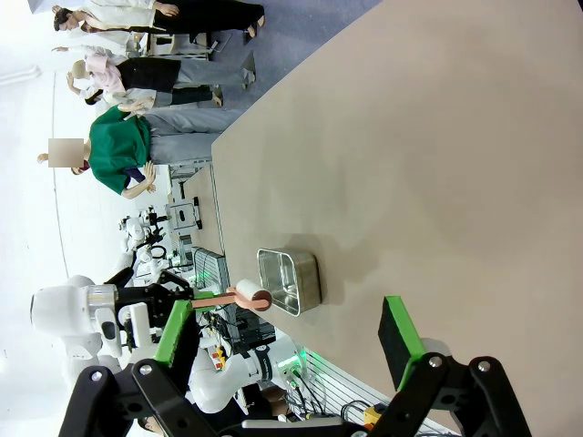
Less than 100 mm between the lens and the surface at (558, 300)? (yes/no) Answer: no
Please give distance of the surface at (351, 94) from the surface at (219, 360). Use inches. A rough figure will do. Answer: I'd say 82 in.
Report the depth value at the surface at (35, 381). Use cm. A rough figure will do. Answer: Roughly 322 cm.
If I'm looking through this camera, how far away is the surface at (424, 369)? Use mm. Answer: Roughly 91 mm.
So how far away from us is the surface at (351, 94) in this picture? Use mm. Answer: I'd say 468 mm.
